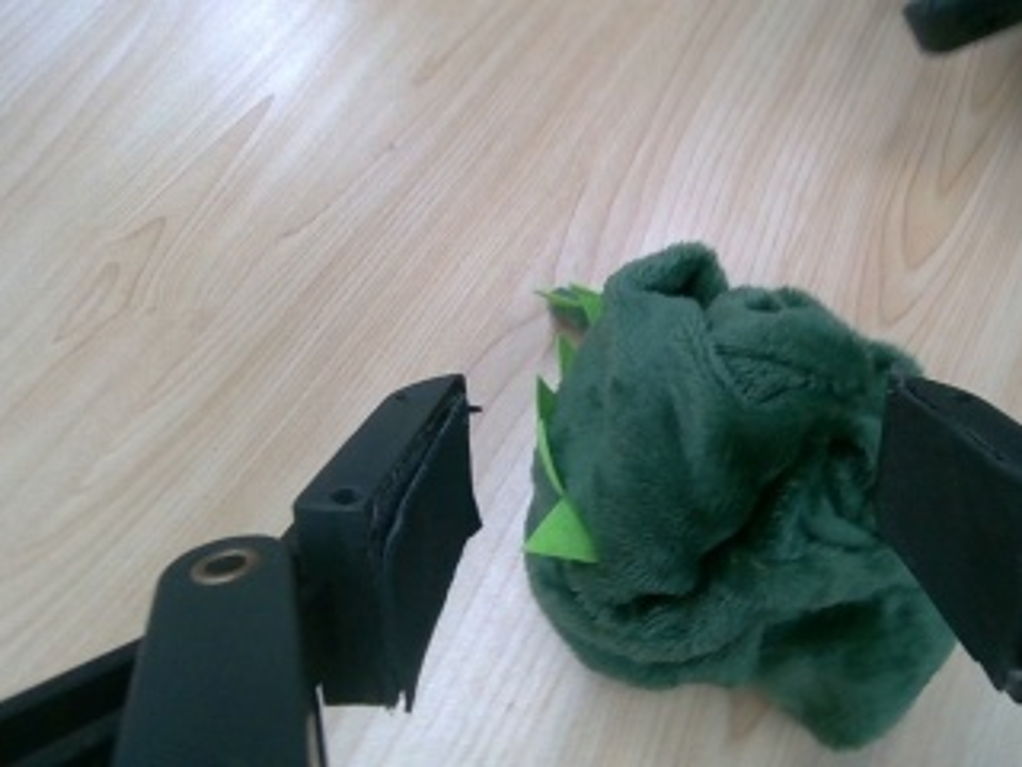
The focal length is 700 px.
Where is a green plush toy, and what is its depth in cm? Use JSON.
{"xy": [726, 512], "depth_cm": 14.4}
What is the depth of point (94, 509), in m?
0.235
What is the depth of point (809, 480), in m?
0.151
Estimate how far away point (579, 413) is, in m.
0.176
